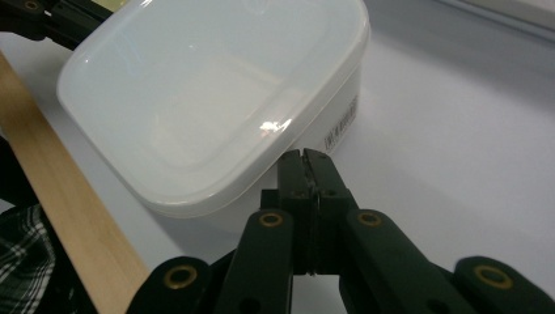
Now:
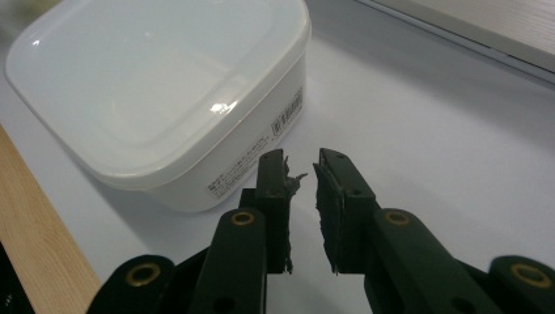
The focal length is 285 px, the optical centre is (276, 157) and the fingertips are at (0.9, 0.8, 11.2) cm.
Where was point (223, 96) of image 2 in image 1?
[276, 112]
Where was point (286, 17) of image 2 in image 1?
[345, 21]
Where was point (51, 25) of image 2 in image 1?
[100, 42]
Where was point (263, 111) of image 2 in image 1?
[318, 126]
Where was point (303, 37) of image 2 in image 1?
[362, 41]
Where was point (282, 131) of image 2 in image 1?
[334, 144]
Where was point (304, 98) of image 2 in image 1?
[358, 106]
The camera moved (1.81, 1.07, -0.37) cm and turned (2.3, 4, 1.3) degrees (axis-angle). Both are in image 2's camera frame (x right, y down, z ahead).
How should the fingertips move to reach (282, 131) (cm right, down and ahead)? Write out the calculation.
In image 1: (334, 144)
Lens distortion: small
Corrected for the turn = (334, 144) rotated by (-2.3, -4, -1.3) degrees = (313, 154)
Parallax in x = 313 - 282 = 31 px
Pixels from centre = 313 - 276 = 37 px
Depth = (focal length * move right - pixels from centre * move ahead) / parallax = (285 * 1.81 - 37 * (-0.37)) / 31 = (515.85 - (-13.69)) / 31 = 529.54 / 31 = 17.1 cm
Right of the camera = (x - centre x) * depth / focal length = (282 - 276) * 17.1 / 285 = 0.4 cm
Down from the camera = (y - centre y) * depth / focal length = (131 - 157) * 17.1 / 285 = -1.6 cm
From the fingertips = (right, down, depth) - fingertips = (0.4, -1.6, 17.1) - (0.9, 0.8, 11.2) = (-0.5, -2.4, 5.9) cm
Between the fingers? no
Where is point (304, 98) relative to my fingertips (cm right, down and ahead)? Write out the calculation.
In image 1: (358, 106)
Lens distortion: small
Corrected for the turn = (358, 106) rotated by (-2.3, -4, -1.3) degrees = (335, 117)
Parallax in x = 335 - 304 = 31 px
Pixels from centre = 335 - 276 = 59 px
Depth = (focal length * move right - pixels from centre * move ahead) / parallax = (285 * 1.81 - 59 * (-0.37)) / 31 = (515.85 - (-21.83)) / 31 = 537.68 / 31 = 17.3 cm
Right of the camera = (x - centre x) * depth / focal length = (304 - 276) * 17.3 / 285 = 1.7 cm
Down from the camera = (y - centre y) * depth / focal length = (98 - 157) * 17.3 / 285 = -3.6 cm
From the fingertips = (right, down, depth) - fingertips = (1.7, -3.6, 17.3) - (0.9, 0.8, 11.2) = (0.8, -4.4, 6.1) cm
Between the fingers? no
